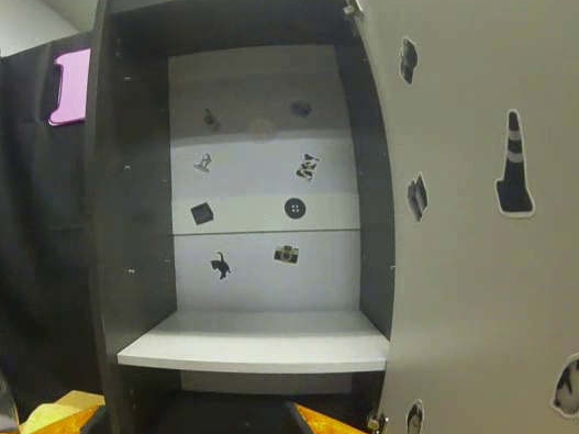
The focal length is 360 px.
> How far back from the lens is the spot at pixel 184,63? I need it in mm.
688 mm
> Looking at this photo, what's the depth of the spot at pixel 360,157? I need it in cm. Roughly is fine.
63 cm
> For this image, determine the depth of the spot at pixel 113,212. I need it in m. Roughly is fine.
0.43 m
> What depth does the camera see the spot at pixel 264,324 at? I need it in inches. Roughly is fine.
22 in
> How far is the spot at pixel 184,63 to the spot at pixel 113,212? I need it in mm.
463 mm
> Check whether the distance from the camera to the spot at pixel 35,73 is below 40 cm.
No
